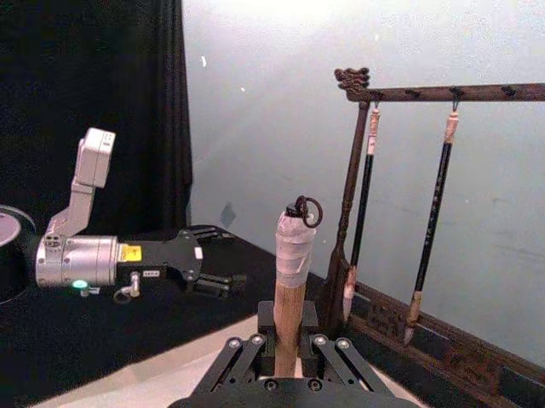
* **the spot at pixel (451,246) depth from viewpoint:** 19.2 inches
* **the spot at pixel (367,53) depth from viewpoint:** 21.7 inches
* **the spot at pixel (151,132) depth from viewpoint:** 38.9 inches
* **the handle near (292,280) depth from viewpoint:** 5.0 inches
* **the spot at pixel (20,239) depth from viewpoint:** 13.2 inches
